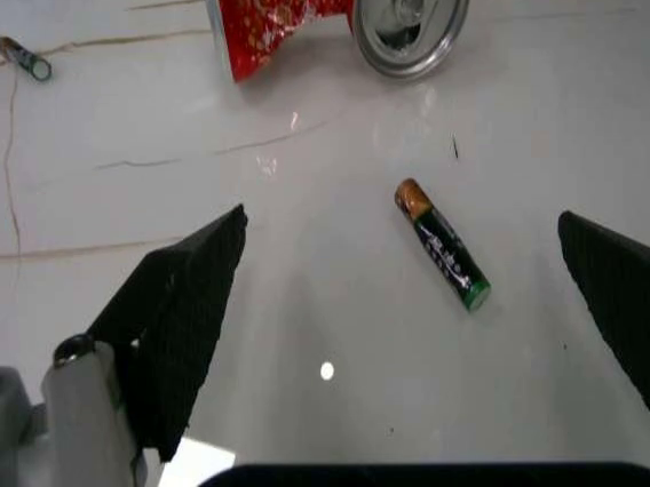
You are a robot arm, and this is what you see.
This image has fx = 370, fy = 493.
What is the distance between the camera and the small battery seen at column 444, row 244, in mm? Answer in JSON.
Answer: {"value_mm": 133}
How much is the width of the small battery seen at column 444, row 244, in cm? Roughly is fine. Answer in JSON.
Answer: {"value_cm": 1}
